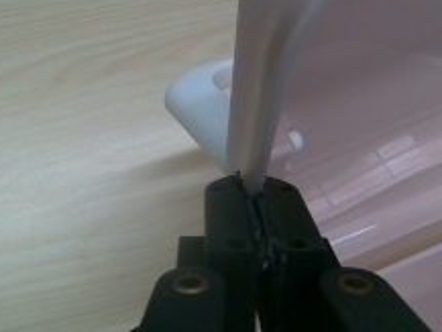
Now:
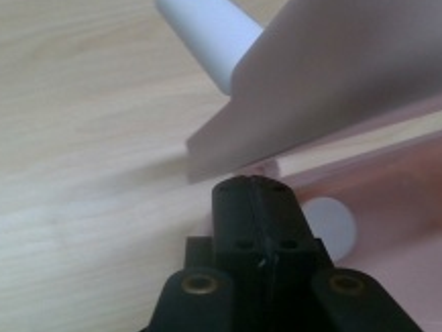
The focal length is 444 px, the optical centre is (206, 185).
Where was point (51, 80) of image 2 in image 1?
[78, 106]
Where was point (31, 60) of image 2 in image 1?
[57, 84]
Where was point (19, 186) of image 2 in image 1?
[45, 219]
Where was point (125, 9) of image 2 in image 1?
[155, 27]
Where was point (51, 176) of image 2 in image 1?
[78, 209]
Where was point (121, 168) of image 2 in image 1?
[148, 201]
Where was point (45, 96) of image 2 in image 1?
[72, 124]
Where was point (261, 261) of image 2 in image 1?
on the gripper
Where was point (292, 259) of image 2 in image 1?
on the gripper
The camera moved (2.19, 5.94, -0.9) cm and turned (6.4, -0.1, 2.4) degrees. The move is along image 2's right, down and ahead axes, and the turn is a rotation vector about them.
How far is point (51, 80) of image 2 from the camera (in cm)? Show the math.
In image 1: (78, 106)
Lens distortion: small
Without the rotation = (78, 106) rotated by (-6.4, 0.1, -2.4) degrees = (78, 162)
Disparity in y = 162 − 80 = 82 px
Pixels from centre = 162 − 185 = -23 px
Depth = (focal length × move down − pixels from centre × move ahead) / disparity = (444 × 5.94 − (-23) × (-0.9)) / 82 = (2637.36 − 20.7) / 82 = 2616.66 / 82 = 31.9 cm
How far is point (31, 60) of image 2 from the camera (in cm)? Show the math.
In image 1: (57, 84)
Lens distortion: small
Without the rotation = (57, 84) rotated by (-6.4, 0.1, -2.4) degrees = (58, 141)
Disparity in y = 141 − 60 = 81 px
Pixels from centre = 141 − 185 = -44 px
Depth = (focal length × move down − pixels from centre × move ahead) / disparity = (444 × 5.94 − (-44) × (-0.9)) / 81 = (2637.36 − 39.6) / 81 = 2597.76 / 81 = 32.1 cm
